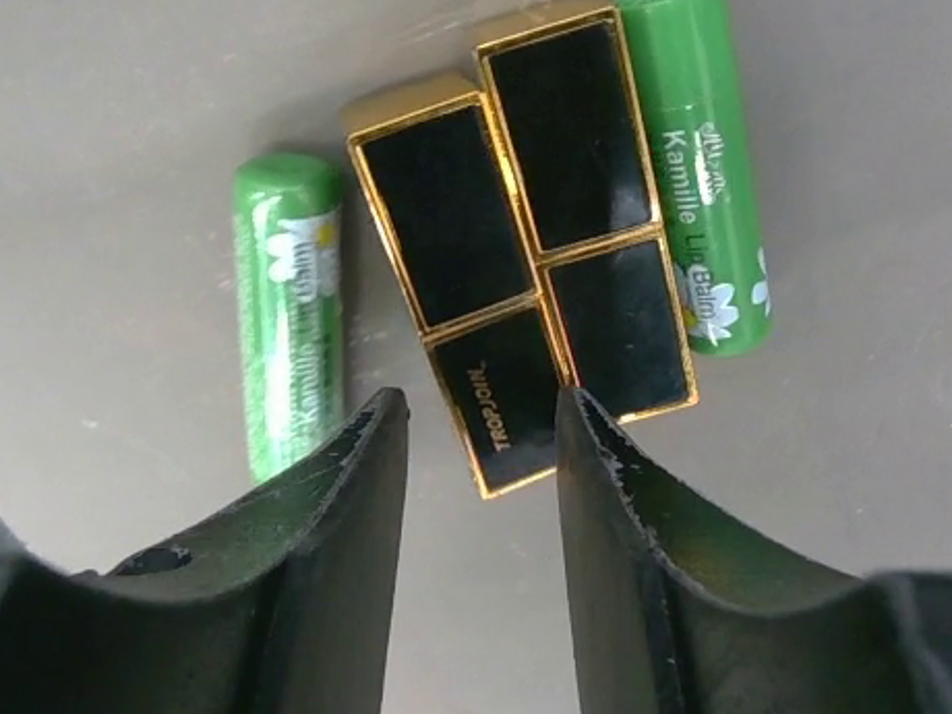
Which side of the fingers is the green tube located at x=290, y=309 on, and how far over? 3.3 centimeters to the left
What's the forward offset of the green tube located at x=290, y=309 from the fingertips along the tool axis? 1.0 centimeters
